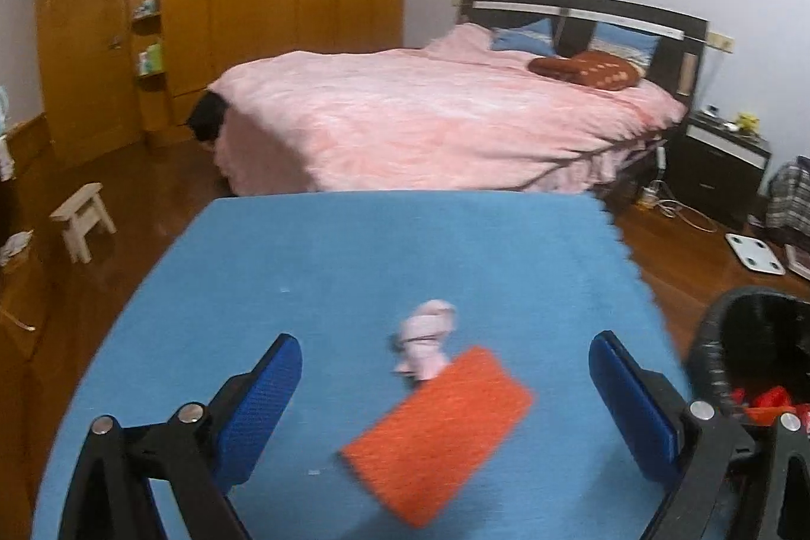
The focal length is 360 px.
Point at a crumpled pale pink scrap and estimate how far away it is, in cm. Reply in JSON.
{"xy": [424, 341], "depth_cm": 27.0}
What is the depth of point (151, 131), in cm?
218.6
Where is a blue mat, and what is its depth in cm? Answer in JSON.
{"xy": [303, 278], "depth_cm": 35.4}
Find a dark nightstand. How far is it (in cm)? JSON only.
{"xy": [717, 159], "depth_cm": 141.6}
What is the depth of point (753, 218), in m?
1.530
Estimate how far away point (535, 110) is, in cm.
92.3
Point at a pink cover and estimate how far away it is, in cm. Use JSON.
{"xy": [445, 112], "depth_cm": 79.8}
